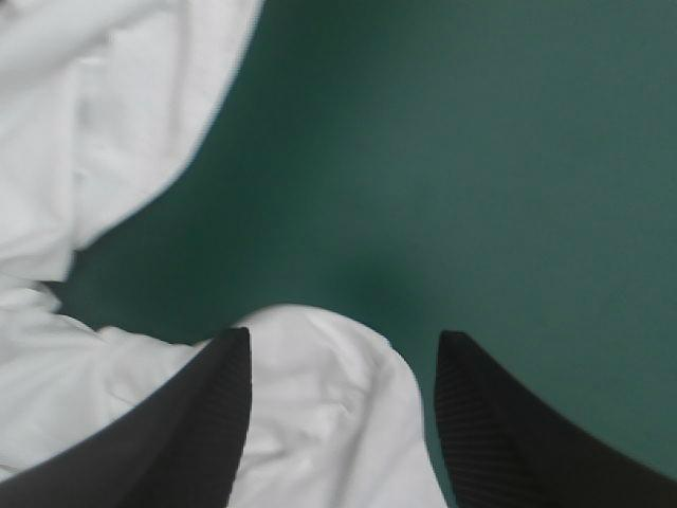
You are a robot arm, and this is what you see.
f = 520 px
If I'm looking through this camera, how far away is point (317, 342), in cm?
30.4
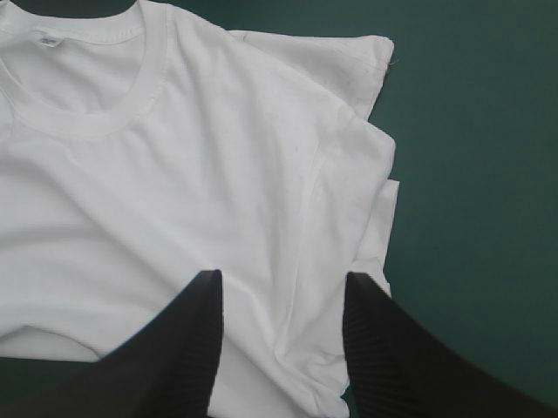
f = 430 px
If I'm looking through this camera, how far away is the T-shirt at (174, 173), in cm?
34.8
